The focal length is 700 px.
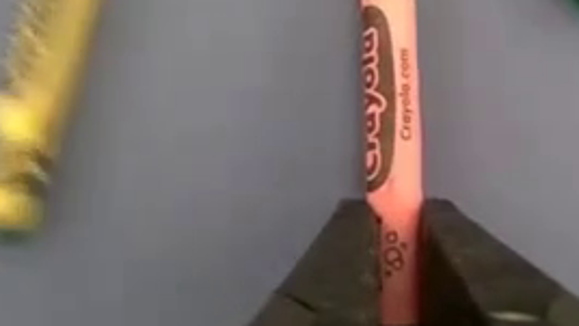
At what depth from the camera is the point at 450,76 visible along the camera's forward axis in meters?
0.118

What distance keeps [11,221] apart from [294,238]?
4.3 cm

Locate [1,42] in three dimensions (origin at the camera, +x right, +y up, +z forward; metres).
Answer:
(-0.046, 0.019, 0.114)

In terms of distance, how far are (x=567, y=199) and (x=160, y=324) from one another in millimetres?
70

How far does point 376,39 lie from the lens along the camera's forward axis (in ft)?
0.353

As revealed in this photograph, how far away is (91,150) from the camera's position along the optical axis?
0.113 meters

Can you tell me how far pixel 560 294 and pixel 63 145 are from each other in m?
0.077

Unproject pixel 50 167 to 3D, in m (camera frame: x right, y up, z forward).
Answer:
(-0.037, -0.001, 0.112)

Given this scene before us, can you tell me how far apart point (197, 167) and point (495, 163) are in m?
0.049

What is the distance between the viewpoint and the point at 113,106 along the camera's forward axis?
0.374 ft

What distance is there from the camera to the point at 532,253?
116 millimetres

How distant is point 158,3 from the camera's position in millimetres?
116

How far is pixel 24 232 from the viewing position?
111 mm

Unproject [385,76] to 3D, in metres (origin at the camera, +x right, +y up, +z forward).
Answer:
(0.015, 0.013, 0.106)

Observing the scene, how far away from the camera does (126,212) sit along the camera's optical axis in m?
0.113

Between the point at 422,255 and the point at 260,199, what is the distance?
0.030 m

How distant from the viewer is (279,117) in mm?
116
